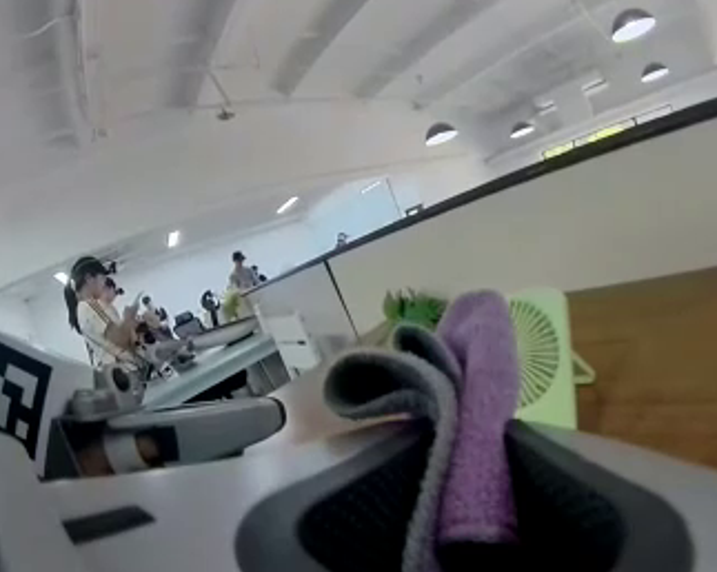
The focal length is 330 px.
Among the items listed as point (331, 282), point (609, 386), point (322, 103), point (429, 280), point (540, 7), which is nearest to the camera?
point (609, 386)

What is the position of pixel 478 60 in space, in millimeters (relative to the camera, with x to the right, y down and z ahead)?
(1691, -3632, 4427)

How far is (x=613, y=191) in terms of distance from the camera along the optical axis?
459 millimetres

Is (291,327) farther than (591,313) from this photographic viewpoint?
Yes

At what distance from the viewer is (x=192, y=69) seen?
345.8cm

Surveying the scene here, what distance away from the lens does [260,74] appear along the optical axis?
4098mm

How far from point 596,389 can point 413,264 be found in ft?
2.240

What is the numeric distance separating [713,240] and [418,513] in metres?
0.625

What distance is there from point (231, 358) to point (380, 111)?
4851 millimetres

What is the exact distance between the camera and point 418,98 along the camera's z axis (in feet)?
17.443

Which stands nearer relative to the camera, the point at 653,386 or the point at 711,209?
the point at 653,386

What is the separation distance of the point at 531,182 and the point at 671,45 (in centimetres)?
595.6

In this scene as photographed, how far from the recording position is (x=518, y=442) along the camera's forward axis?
8.5 centimetres

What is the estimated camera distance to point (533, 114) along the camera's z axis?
5.307 meters

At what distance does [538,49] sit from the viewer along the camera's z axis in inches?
156.59

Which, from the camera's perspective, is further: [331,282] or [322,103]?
[322,103]

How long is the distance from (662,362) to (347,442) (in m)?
0.381

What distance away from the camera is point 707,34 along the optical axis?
91.18 inches

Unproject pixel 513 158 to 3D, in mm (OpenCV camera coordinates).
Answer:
(2844, -2462, 5589)

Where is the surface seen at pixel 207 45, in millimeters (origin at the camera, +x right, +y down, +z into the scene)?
(-1805, -2476, 3213)

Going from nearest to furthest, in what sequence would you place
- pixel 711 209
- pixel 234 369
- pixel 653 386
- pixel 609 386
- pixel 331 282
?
pixel 653 386 < pixel 609 386 < pixel 711 209 < pixel 331 282 < pixel 234 369

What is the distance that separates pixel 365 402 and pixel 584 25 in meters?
5.949

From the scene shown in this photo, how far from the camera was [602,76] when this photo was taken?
13.171 feet
